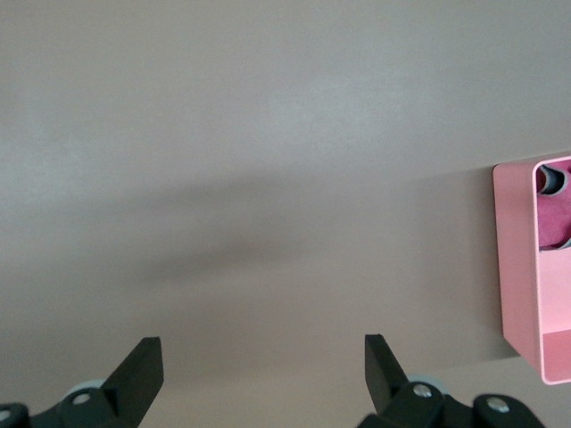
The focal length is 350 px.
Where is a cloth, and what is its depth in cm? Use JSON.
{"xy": [555, 224], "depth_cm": 51.3}
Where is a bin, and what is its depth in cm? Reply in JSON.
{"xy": [517, 259], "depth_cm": 49.3}
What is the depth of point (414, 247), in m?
0.55
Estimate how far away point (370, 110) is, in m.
0.51
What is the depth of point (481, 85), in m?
0.51
